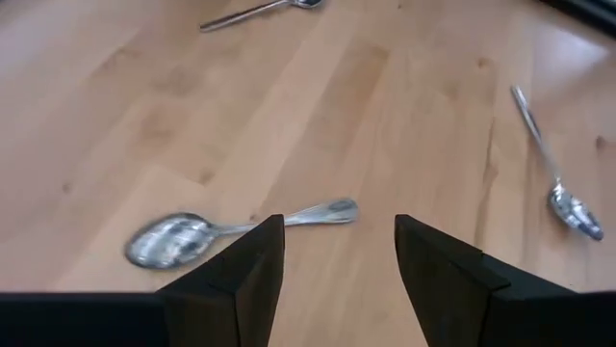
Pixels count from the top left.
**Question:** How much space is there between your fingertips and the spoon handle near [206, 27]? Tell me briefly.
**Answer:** The distance separating the spoon handle near [206, 27] from the fingertips is 12.0 in.

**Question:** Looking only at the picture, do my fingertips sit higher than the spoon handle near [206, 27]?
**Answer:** No.

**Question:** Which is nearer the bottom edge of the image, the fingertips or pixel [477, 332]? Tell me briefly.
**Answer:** Pixel [477, 332] is closer to the bottom edge than the fingertips.

